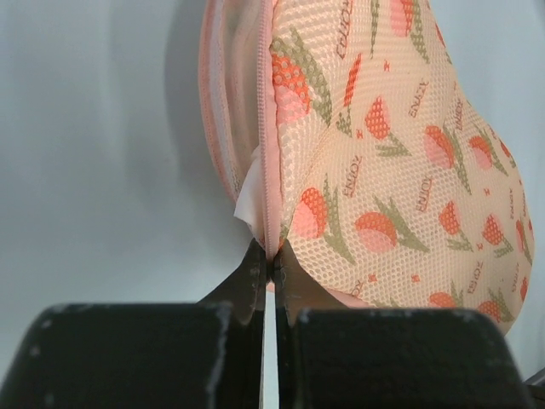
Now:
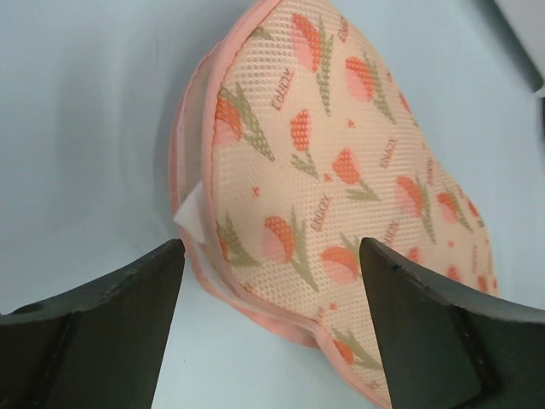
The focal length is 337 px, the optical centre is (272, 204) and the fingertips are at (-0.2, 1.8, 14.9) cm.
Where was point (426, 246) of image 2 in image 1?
[462, 198]
